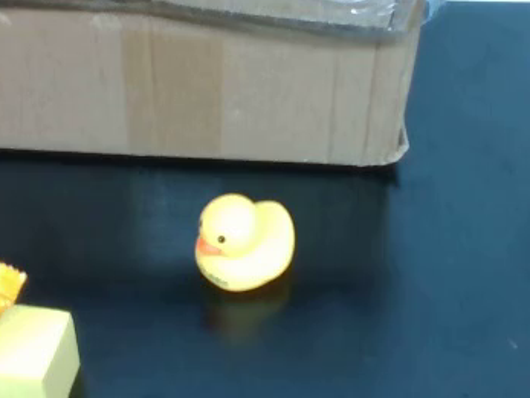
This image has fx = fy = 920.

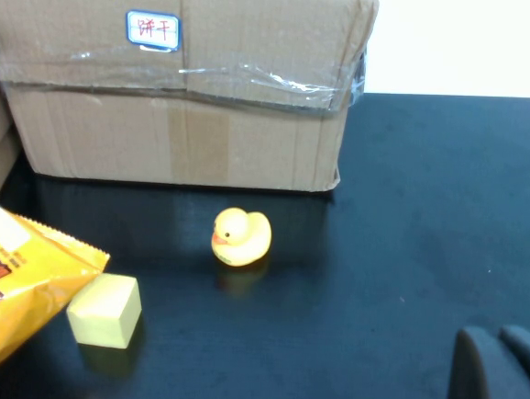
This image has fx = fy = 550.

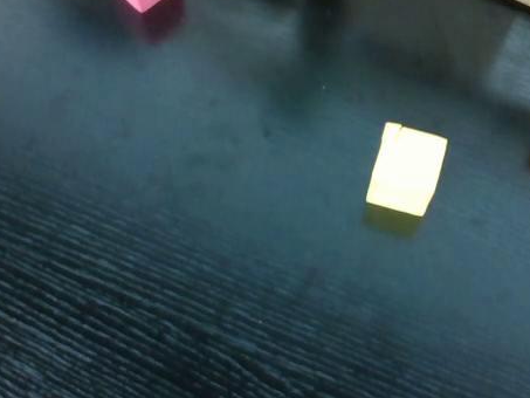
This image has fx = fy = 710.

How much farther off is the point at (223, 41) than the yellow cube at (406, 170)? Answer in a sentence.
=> The distance from the camera to the point at (223, 41) minus the distance to the yellow cube at (406, 170) comes out to 3.1 inches.
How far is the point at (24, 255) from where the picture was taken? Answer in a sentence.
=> From the viewpoint of this photo, the point at (24, 255) is 16.1 inches away.
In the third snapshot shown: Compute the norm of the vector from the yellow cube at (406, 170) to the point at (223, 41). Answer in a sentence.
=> The Euclidean distance from the yellow cube at (406, 170) to the point at (223, 41) measures 6.2 inches.
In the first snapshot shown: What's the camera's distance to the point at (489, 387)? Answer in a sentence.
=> From where the picture was taken, the point at (489, 387) is about 16.1 inches away.
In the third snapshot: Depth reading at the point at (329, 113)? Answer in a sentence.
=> The image puts the point at (329, 113) at a depth of 17.5 inches.
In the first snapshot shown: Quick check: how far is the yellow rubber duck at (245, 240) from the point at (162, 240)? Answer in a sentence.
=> The direct distance between the yellow rubber duck at (245, 240) and the point at (162, 240) works out to 2.3 inches.
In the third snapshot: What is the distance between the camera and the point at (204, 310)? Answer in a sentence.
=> The point at (204, 310) has a depth from the camera of 15.5 inches.
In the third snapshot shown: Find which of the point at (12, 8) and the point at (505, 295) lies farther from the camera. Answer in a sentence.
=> Of the pair the point at (12, 8) and the point at (505, 295), the one farther out is the point at (12, 8).
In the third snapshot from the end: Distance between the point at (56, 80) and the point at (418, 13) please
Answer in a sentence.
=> In the real scene, the point at (56, 80) and the point at (418, 13) are separated by 7.4 inches, point to point.
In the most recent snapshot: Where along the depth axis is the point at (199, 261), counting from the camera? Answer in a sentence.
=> Seen from the camera, the point at (199, 261) lies at a depth of 16.0 inches.
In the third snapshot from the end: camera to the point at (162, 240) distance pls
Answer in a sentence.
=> Looking through the camera, the point at (162, 240) is about 18.6 inches away.
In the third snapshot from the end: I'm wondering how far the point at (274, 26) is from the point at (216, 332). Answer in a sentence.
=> The straight-line distance between the point at (216, 332) and the point at (274, 26) is 5.9 inches.
